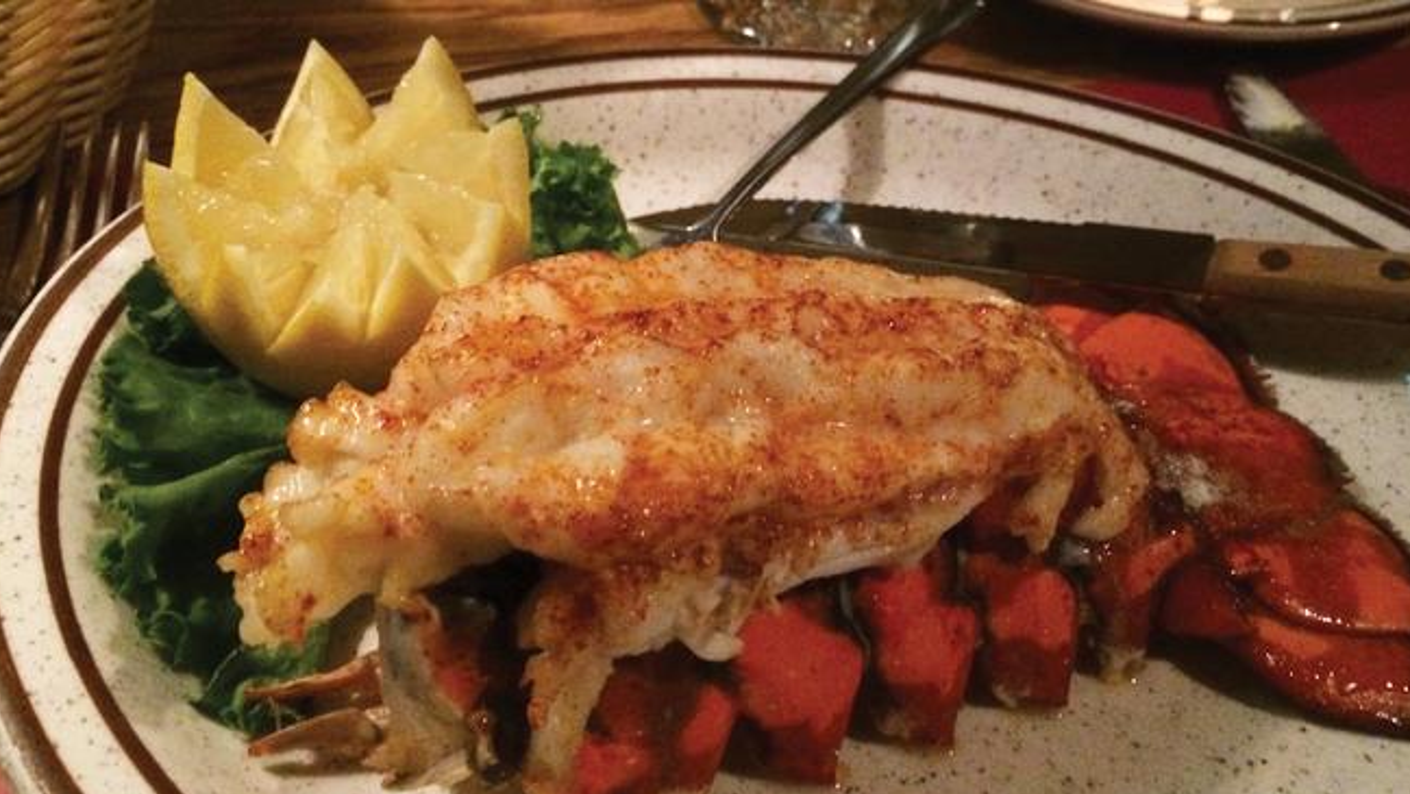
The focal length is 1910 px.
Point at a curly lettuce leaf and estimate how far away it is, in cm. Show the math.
Position in the image: (186, 499)
Opposite edges: (146, 268), (229, 725)
Size in the image = sqrt((229 - 146)^2 + (725 - 268)^2) = 464 px
True size: about 7.3 cm
Depth = focal length * true size / size in the image = 1910 * 7.3 / 464 = 30.0 cm
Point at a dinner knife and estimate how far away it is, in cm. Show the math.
Position in the image: (1284, 125)
Opposite edges: (1223, 81), (1369, 185)
Size in the image = sqrt((1369 - 1223)^2 + (185 - 81)^2) = 179 px
True size: about 3.9 cm
Depth = focal length * true size / size in the image = 1910 * 3.9 / 179 = 41.6 cm
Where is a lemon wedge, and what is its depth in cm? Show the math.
Position in the image: (334, 218)
Opposite edges: (164, 275), (525, 153)
Size in the image = sqrt((525 - 164)^2 + (275 - 153)^2) = 381 px
True size: about 6.4 cm
Depth = focal length * true size / size in the image = 1910 * 6.4 / 381 = 32.1 cm
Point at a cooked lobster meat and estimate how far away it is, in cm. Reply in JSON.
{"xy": [817, 534], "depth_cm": 27.2}
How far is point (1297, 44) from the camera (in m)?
0.445
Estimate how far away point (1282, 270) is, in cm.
34.6
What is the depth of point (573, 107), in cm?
39.4
